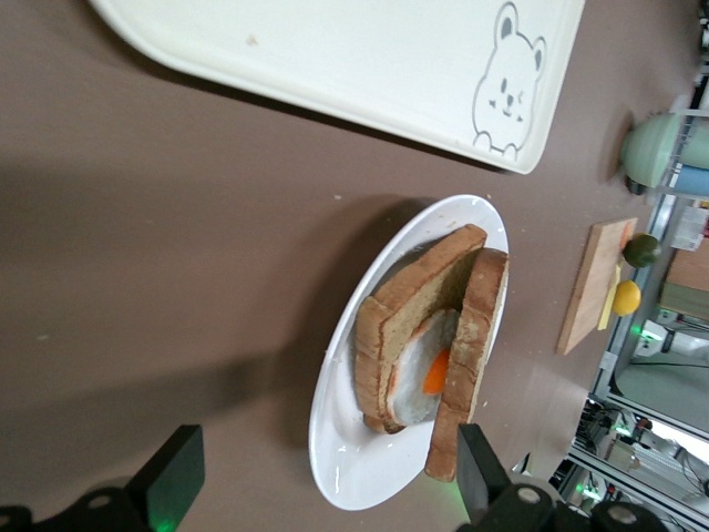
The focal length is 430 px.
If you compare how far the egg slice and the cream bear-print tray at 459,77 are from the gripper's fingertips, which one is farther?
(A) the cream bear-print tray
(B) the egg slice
A
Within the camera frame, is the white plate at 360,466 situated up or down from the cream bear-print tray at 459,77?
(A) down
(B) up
A
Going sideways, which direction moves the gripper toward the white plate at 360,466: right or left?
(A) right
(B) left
A
